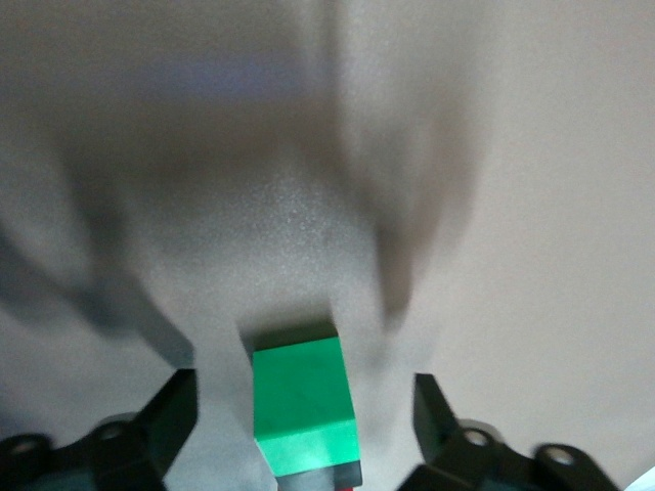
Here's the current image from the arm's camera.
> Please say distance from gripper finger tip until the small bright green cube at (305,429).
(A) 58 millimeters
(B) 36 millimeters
B
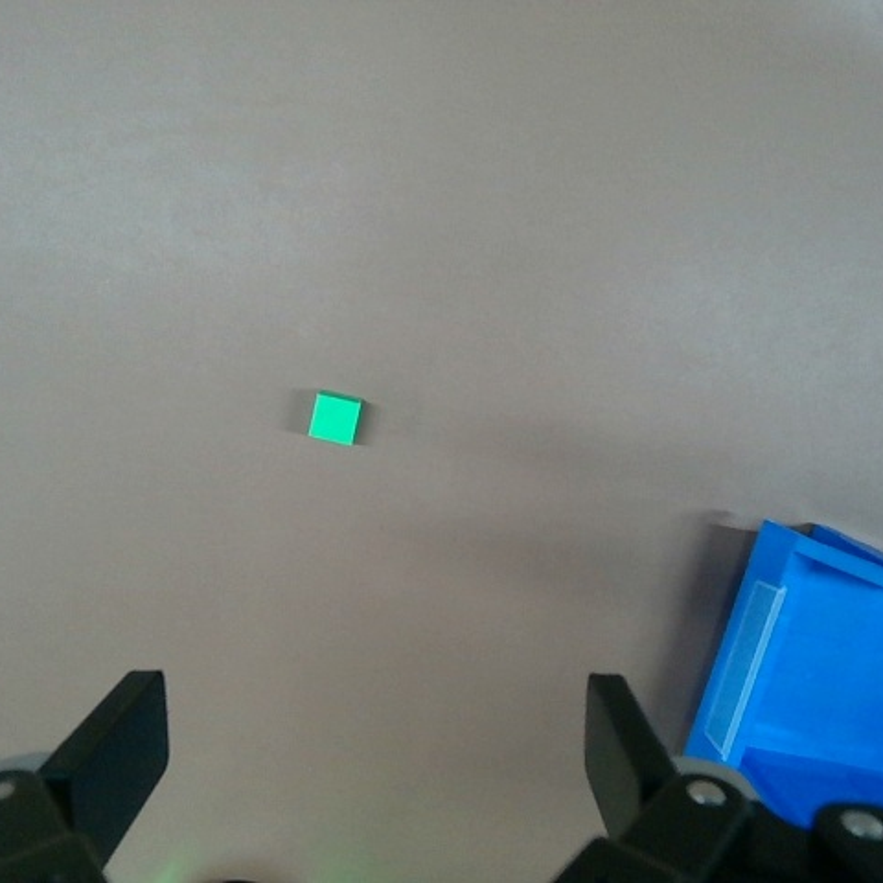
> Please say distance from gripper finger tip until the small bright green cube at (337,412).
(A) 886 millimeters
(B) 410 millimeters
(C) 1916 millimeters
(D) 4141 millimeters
B
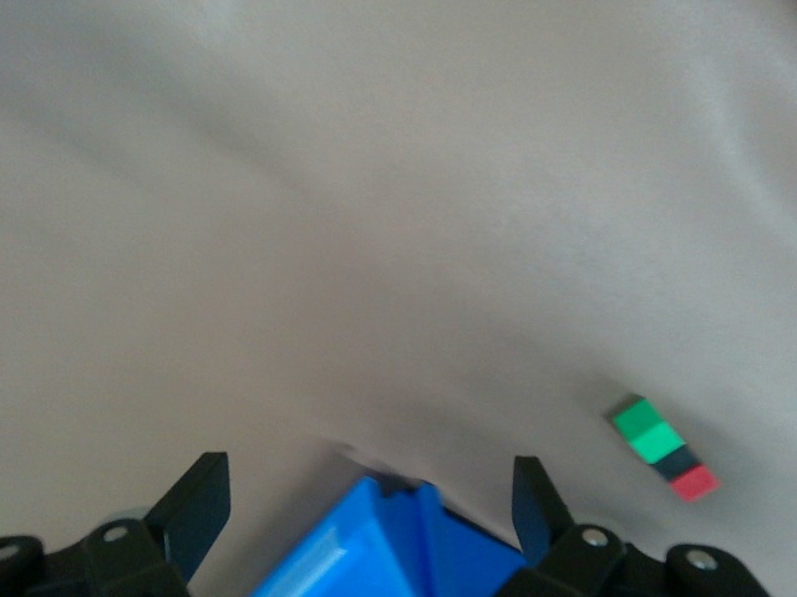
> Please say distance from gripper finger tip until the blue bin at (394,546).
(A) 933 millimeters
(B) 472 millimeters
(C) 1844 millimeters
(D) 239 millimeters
D
